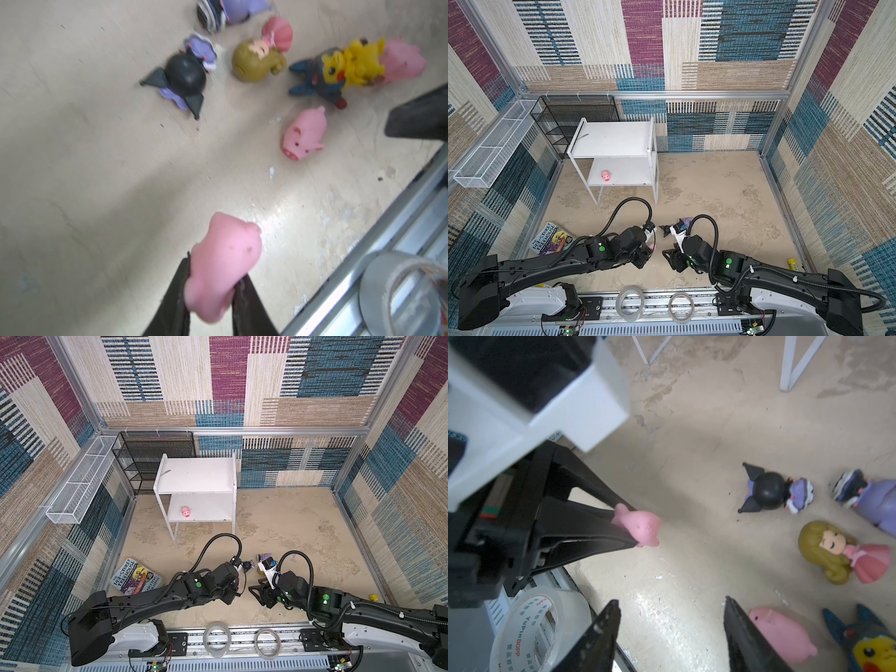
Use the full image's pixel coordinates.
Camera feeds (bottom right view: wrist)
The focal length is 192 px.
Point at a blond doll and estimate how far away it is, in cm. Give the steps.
Position in the image: (838, 551)
Endpoints: (831, 582), (849, 536)
Size in the image = √((849 − 831)² + (582 − 536)²) = 49 px
Physical size ≈ 4.0 cm
Depth = focal length × physical size / size in the image = 192 × 4.0 / 49 = 15.7 cm
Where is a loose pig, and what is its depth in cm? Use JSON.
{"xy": [783, 633], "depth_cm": 14.9}
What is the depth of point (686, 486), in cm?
26.1
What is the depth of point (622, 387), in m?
0.073
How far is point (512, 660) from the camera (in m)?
0.219
